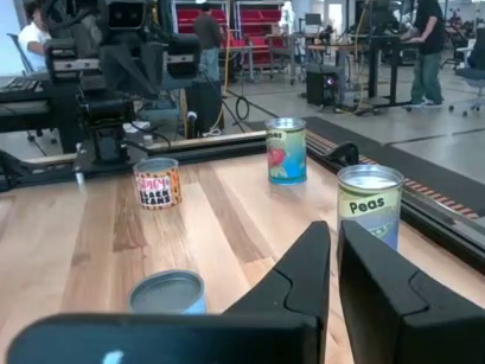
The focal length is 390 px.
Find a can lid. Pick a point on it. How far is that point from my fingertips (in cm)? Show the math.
Where the fingertips would meet: at (337, 240), depth ≈ 10.9 cm
Can lid: at (370, 177), depth ≈ 39.6 cm
Forward = object depth - fingertip depth = 39.6 - 10.9 = 28.7 cm
Right of the fingertips ≈ 6.2 cm
Down from the fingertips ≈ -1.6 cm
Distance = sqrt(forward^2 + right^2 + down^2) = sqrt(28.7^2 + 6.2^2 + (-1.6)^2) = 29.4 cm
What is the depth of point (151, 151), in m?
0.758
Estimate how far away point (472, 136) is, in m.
3.753
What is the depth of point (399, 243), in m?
0.467
